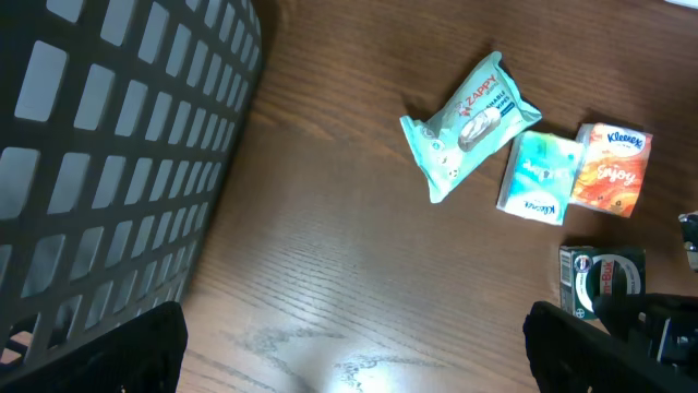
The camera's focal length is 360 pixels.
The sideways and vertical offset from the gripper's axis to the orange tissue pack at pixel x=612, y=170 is 22.2 cm right and 3.9 cm down.
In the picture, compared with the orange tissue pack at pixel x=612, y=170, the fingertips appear lower.
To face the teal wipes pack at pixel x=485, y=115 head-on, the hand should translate 11.3 cm right and 0.3 cm up.
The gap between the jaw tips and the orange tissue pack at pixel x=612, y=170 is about 30.7 cm.
